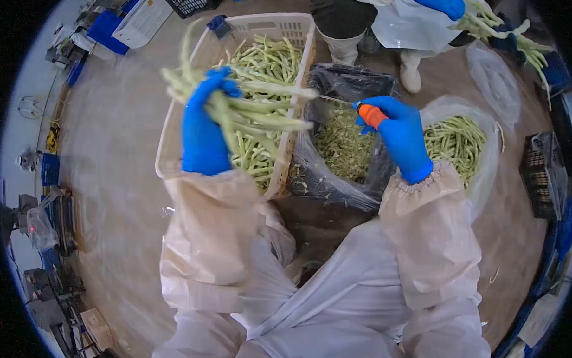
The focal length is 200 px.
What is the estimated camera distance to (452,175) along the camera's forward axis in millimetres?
181

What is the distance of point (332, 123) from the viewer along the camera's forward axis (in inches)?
24.61

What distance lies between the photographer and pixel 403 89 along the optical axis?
2.302 feet

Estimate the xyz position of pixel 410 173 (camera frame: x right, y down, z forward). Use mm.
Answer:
(164, -8, 219)

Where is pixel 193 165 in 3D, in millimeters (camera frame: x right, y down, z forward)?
(-111, -17, 214)

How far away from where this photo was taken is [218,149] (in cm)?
22.4

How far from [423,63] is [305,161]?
0.872 metres

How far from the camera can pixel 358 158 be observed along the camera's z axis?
1.990 feet

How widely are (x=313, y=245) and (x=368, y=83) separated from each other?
61.0 centimetres

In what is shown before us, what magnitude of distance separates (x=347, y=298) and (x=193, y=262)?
0.293m

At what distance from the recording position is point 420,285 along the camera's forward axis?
8.50 inches

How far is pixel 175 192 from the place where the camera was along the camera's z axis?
0.612 feet

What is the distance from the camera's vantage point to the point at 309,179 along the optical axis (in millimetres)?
504

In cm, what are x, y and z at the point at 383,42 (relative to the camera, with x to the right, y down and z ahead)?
(29.7, -42.8, 43.5)

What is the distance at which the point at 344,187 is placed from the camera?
49.7 cm

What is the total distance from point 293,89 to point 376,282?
360 millimetres

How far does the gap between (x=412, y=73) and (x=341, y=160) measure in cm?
51.4
